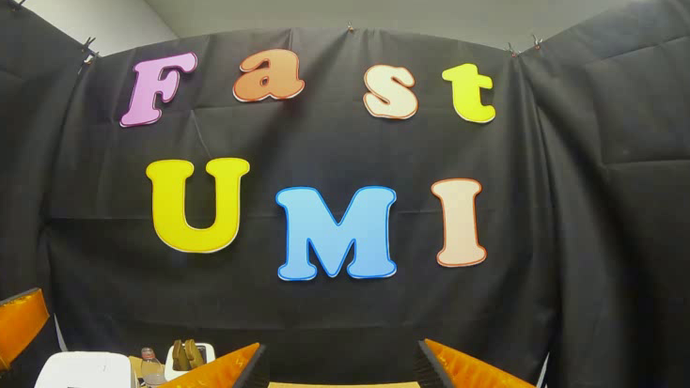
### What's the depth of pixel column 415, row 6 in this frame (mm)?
Approximately 1781 mm.

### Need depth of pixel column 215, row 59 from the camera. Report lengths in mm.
Somewhere near 929 mm.

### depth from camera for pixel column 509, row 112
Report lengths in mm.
Roughly 1022 mm.

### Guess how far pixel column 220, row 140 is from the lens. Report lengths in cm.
Pixel column 220, row 140 sits about 85.6 cm away.

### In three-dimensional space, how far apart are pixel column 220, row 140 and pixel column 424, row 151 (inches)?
Best guess: 25.2 in.

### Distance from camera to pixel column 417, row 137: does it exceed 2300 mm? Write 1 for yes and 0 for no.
0

